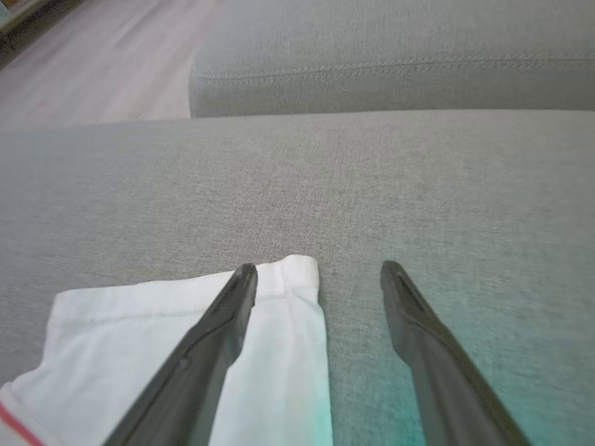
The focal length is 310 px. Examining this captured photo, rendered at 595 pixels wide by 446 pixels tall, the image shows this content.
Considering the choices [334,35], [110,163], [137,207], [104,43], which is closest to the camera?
[137,207]

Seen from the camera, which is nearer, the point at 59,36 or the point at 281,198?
the point at 281,198

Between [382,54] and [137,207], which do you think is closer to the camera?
[137,207]

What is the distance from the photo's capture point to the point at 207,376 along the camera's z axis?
6.7 cm

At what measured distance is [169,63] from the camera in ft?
4.103

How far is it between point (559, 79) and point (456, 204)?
247mm

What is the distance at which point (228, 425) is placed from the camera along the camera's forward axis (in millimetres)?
104

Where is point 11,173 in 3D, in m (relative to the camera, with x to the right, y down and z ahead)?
(-0.241, -0.041, 0.265)

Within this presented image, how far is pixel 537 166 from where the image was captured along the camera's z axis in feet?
0.506

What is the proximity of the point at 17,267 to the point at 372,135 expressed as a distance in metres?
0.232

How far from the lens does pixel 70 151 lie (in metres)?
0.267

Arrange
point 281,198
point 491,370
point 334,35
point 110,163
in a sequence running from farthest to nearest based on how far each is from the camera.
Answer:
point 334,35 → point 110,163 → point 281,198 → point 491,370

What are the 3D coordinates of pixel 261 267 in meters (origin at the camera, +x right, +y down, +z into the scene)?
(-0.016, 0.021, 0.142)

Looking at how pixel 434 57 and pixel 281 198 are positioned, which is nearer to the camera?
pixel 281 198

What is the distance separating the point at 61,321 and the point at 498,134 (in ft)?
0.852

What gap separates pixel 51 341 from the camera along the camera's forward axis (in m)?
0.145

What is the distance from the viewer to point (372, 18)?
0.337 m

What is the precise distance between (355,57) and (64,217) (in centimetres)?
29.7

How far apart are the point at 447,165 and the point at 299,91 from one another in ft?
0.751

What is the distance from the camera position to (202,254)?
0.157 meters

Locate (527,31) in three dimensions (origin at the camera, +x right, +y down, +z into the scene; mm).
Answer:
(218, -182, 283)

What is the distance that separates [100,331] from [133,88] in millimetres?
1287

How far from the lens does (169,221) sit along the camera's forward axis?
0.179 m
